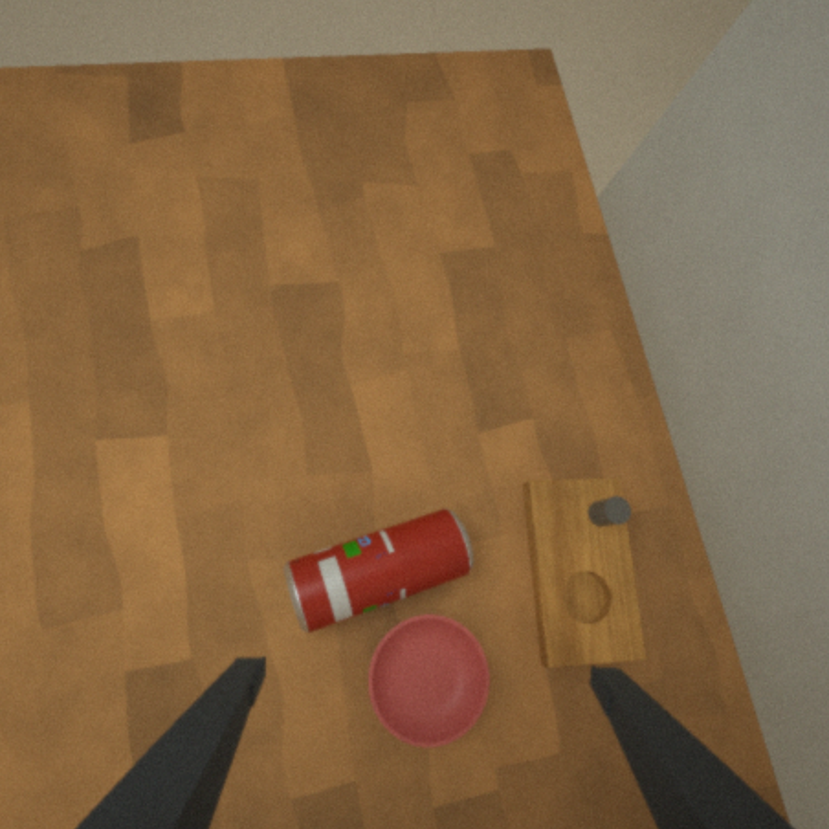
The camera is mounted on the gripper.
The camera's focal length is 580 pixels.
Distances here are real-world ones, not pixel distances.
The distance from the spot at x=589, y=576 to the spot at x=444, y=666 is 0.14 metres.
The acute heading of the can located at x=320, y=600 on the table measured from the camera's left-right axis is 19 deg.
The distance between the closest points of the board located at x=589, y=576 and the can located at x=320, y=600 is 0.06 metres.
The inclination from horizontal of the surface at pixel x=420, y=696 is 0 deg.
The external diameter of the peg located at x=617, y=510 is 0.02 metres.
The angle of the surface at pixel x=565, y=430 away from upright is 90 deg.
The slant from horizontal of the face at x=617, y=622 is 1 deg.
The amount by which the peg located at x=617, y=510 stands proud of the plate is 0.03 metres.
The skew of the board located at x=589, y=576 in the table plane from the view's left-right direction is 86 deg.
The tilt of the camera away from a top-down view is 19 deg.
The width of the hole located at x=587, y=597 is 0.04 metres.
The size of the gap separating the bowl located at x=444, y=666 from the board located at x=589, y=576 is 0.05 metres.
